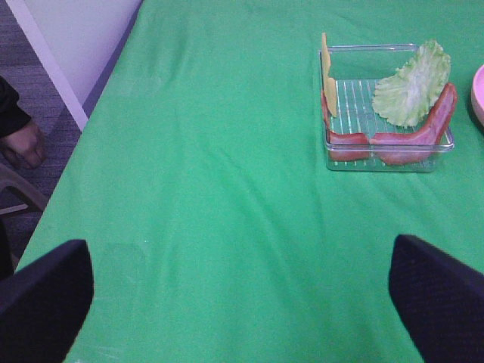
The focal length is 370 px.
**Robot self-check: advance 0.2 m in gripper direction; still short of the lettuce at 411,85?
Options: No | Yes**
Yes

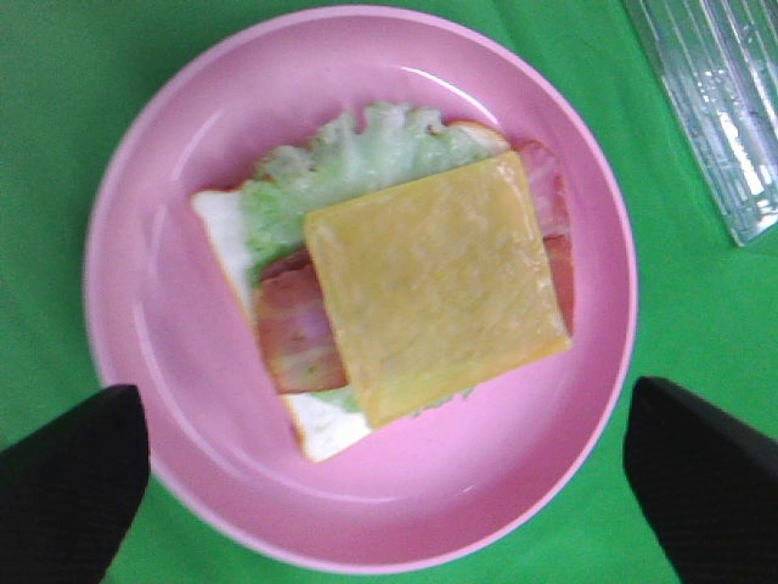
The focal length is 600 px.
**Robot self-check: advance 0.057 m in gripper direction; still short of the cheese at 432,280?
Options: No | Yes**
Yes

